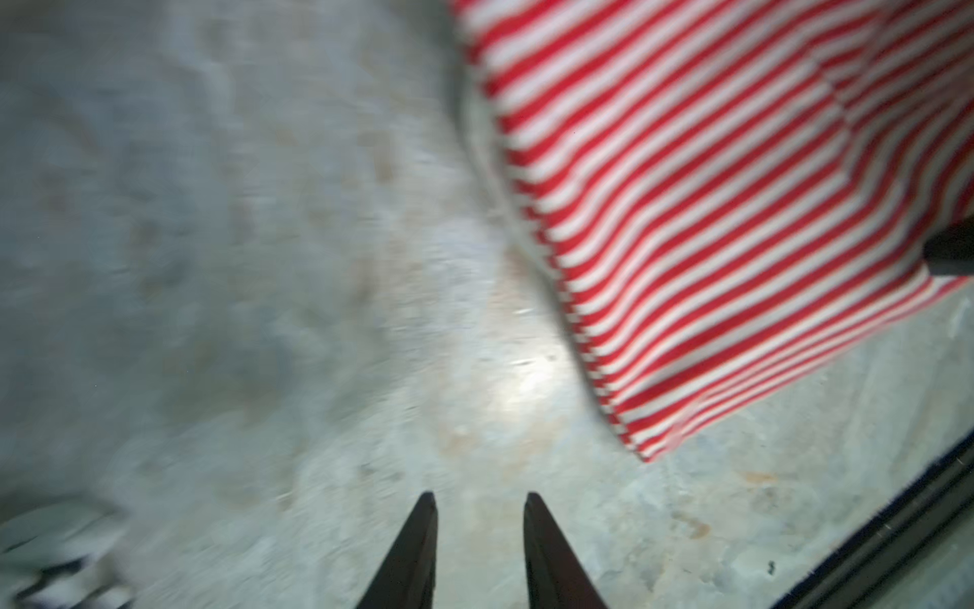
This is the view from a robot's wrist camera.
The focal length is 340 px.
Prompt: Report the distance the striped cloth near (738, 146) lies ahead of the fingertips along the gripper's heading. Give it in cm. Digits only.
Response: 7.0

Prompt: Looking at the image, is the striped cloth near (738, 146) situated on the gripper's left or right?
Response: right

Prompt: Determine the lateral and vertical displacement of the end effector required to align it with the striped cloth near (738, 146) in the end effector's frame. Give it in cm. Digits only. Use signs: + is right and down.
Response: (9.1, -8.2)

